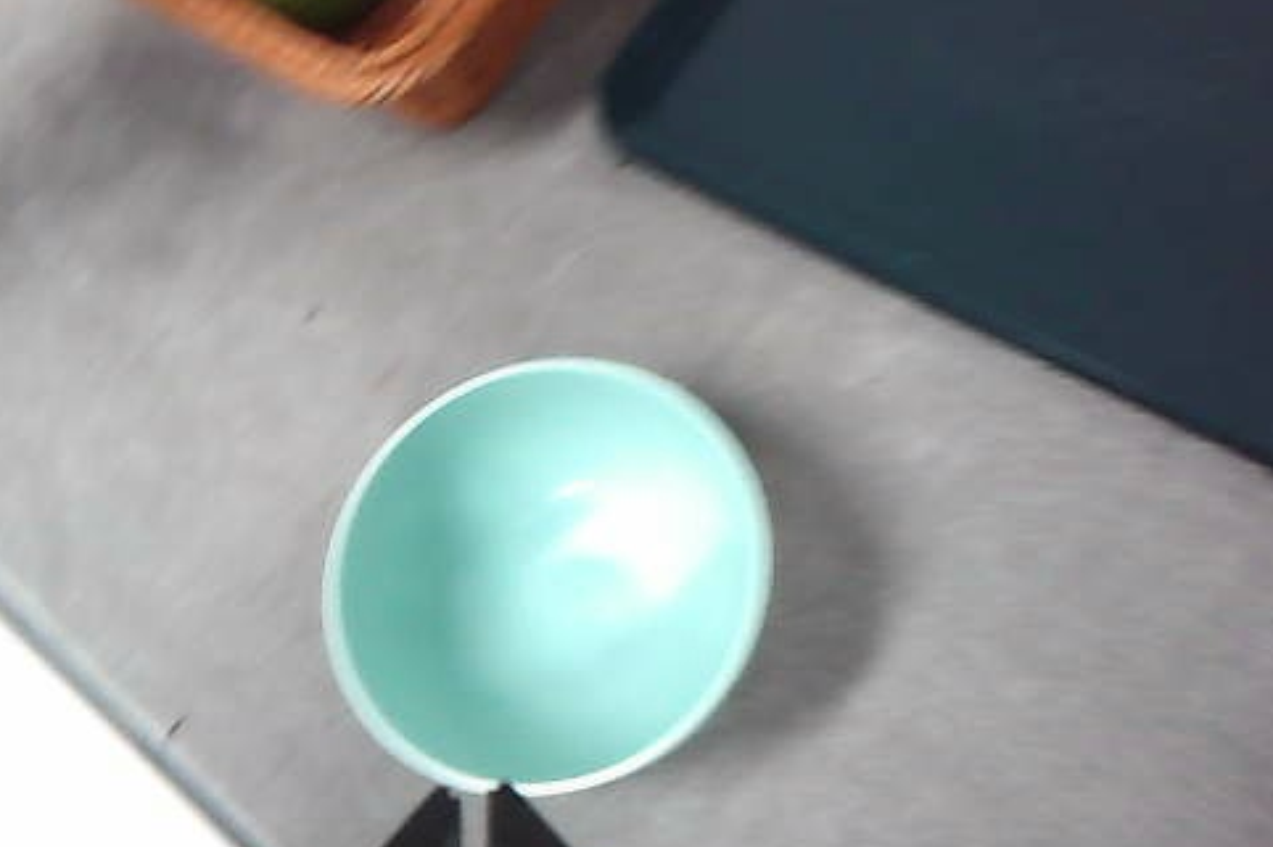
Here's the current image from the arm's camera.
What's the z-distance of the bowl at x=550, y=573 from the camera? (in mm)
364 millimetres.
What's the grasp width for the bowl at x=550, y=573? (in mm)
120 millimetres.
